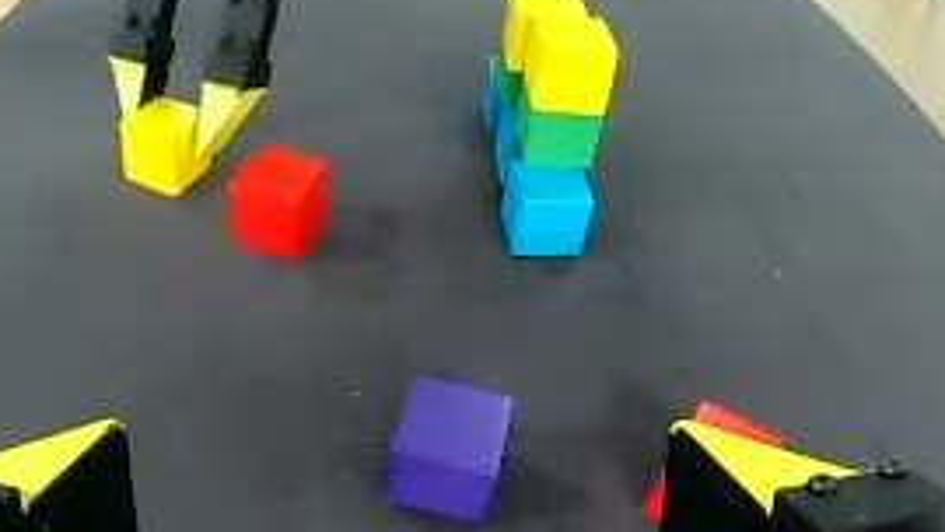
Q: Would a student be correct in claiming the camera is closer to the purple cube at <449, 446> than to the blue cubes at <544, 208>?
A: Yes
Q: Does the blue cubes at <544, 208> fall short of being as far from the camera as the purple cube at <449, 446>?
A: No
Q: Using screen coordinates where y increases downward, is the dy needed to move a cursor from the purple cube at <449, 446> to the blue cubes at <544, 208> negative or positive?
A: Negative
